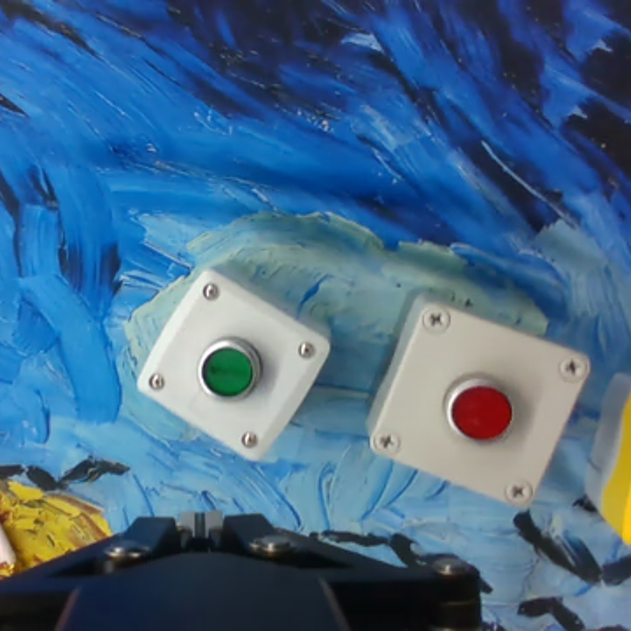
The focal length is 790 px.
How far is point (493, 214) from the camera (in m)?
0.402
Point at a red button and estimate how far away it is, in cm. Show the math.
Position in the image: (479, 405)
Edges: (451, 412), (510, 412)
Size in the image = 510 - 451 = 59 px
True size: about 2.3 cm
Depth = focal length * true size / size in the image = 790 * 2.3 / 59 = 30.8 cm
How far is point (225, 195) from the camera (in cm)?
42.2
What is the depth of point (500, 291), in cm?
40.7
